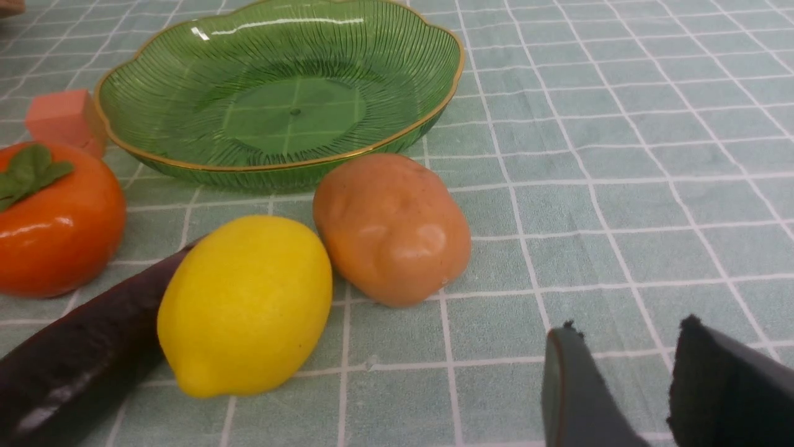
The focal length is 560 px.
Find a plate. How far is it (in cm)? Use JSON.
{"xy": [280, 87], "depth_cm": 44.2}
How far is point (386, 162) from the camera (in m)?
0.27
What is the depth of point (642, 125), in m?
0.38
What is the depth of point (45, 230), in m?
0.26
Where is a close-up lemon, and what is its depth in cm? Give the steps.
Position in the image: (249, 292)
Endpoints: (239, 218), (250, 394)
Apparent span = sqrt((250 - 239)^2 + (394 - 218)^2) = 176 px
Real span ≈ 7.4 cm
Depth = focal length * real span / apparent span = 560 * 7.4 / 176 = 23.5 cm
